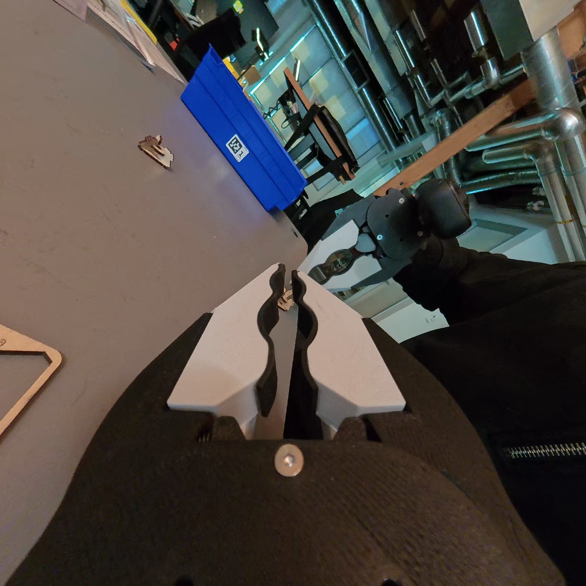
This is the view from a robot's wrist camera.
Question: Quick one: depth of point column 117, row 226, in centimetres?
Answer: 16.1 cm.

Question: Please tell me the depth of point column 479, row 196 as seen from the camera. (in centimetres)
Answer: 375.8 cm.

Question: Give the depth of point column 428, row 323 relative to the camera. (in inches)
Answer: 114.6 in.

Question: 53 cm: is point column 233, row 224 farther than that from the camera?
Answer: No.

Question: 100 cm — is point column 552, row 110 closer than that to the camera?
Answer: No.

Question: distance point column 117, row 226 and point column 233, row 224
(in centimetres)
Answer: 18.5 cm.

